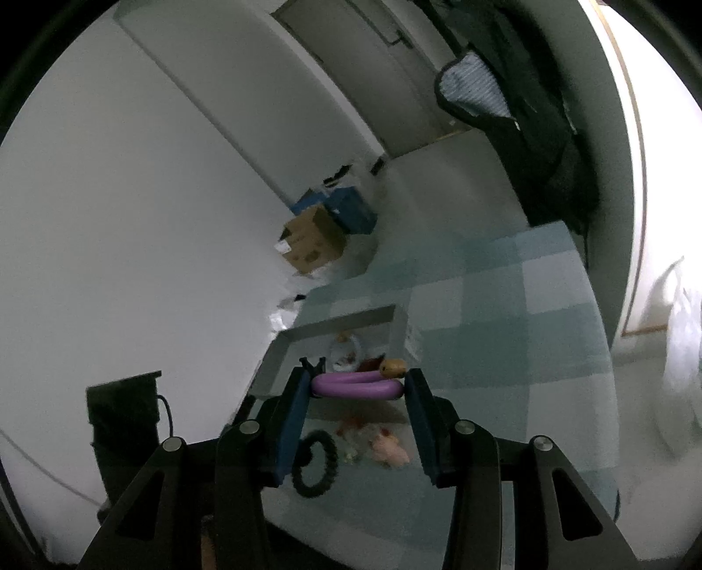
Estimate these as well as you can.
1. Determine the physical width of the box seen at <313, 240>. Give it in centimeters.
28.9
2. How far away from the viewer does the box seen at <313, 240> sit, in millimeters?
1174
